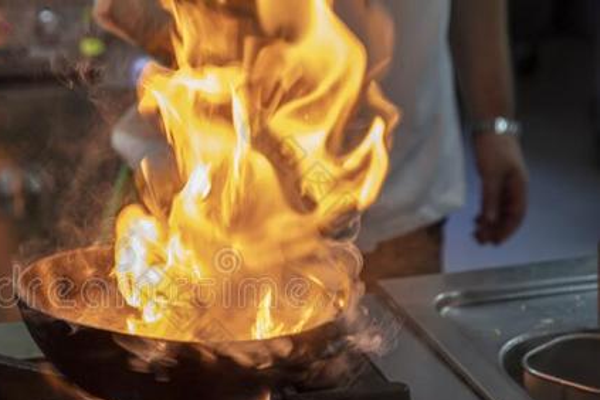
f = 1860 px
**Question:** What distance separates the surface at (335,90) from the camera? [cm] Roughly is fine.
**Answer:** Roughly 177 centimeters.

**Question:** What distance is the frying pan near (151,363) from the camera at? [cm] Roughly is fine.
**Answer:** Roughly 142 centimeters.

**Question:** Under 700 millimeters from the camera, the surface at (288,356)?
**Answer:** No.

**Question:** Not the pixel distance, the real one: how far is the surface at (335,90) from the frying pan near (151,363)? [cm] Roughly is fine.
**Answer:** Roughly 46 centimeters.

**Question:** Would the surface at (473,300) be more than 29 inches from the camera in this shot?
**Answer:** Yes.

